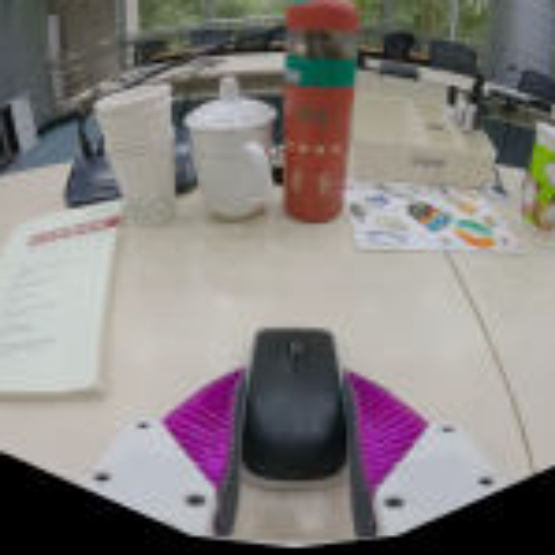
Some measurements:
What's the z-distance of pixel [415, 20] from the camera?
The camera is 3.64 meters from pixel [415, 20].
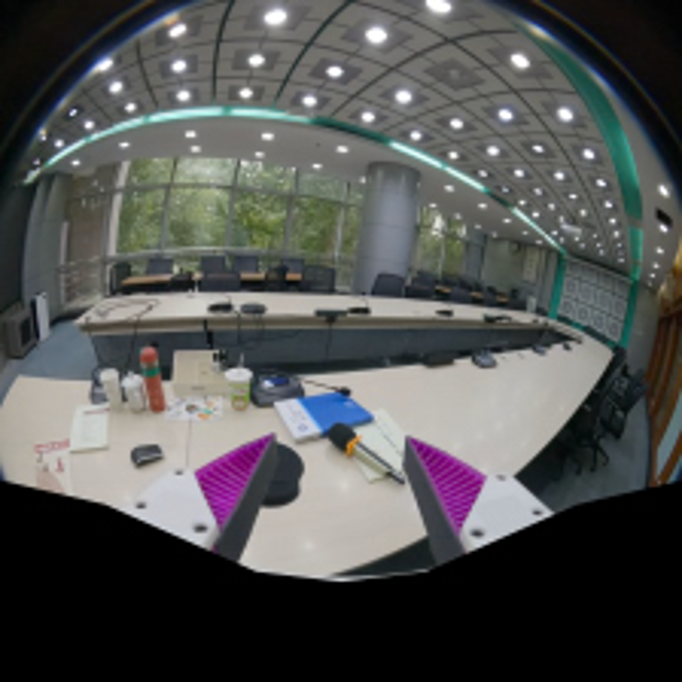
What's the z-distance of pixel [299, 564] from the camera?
The camera is 0.39 meters from pixel [299, 564].
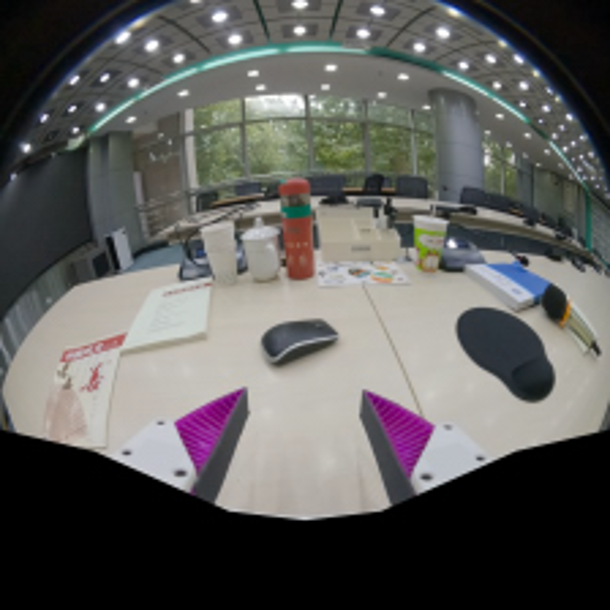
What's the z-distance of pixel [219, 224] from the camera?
The camera is 0.51 meters from pixel [219, 224].
